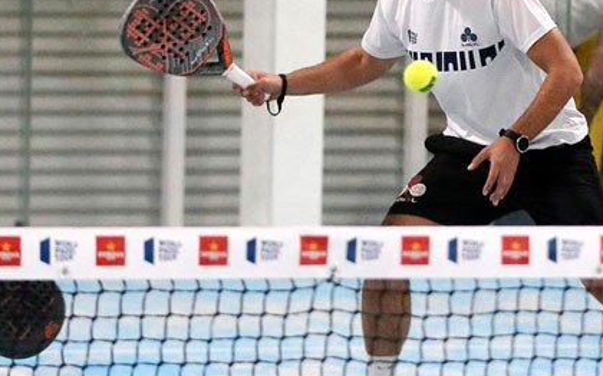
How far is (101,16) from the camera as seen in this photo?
19190mm

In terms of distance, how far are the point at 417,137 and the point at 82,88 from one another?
5.88 ft

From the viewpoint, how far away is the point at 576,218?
10.7 meters

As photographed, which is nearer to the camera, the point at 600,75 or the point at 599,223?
the point at 599,223

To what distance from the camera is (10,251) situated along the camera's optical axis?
8326mm

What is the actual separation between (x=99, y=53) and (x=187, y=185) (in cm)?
90

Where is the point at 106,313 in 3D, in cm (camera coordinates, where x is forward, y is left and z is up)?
(1599, 81, -52)

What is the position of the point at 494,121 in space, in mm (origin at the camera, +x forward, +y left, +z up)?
(10909, -545, 189)

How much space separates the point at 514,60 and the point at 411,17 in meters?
0.32

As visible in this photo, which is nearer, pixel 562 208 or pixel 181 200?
pixel 562 208

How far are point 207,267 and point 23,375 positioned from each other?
4.56 m

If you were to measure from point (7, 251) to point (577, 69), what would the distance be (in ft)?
7.87

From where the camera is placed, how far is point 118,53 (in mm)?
19364

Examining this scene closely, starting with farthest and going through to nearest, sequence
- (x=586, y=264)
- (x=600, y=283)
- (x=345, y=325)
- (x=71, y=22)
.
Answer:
1. (x=71, y=22)
2. (x=345, y=325)
3. (x=600, y=283)
4. (x=586, y=264)

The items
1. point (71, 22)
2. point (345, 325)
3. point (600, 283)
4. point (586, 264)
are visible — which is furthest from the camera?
point (71, 22)

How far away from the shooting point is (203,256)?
838cm

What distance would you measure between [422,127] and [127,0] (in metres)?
1.71

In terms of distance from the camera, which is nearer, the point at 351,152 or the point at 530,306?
the point at 530,306

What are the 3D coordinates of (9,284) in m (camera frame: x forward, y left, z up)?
(8.98, 0.68, -0.23)

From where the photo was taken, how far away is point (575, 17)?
18955 millimetres

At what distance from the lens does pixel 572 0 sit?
18.9 meters

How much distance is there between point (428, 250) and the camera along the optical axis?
28.4 feet

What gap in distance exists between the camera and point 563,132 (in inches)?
427
